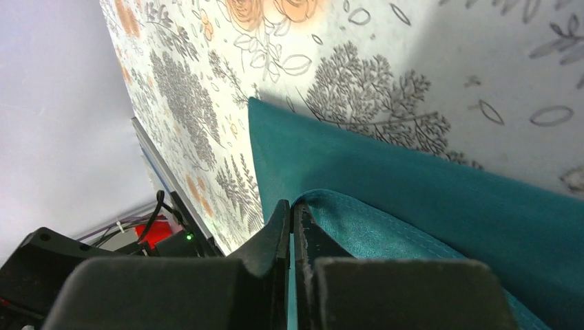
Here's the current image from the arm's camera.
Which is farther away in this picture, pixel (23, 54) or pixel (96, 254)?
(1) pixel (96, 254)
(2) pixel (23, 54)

(2)

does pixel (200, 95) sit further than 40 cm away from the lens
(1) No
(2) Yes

(1)

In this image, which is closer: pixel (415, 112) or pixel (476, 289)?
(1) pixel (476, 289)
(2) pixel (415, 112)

(1)

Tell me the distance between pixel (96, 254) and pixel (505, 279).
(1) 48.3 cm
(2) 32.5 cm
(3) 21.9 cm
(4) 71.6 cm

(2)

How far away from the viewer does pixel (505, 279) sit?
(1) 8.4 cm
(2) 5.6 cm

(1)

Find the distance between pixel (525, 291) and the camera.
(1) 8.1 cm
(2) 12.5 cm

(1)

